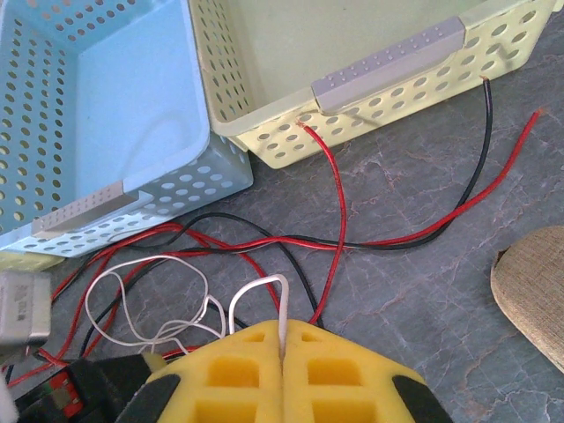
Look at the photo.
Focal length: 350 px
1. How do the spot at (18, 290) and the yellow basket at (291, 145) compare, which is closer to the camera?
spot at (18, 290)
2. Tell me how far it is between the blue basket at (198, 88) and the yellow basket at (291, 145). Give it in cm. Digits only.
7.2
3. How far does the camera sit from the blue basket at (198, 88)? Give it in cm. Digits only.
21.4
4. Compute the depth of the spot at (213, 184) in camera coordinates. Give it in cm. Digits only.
25.2
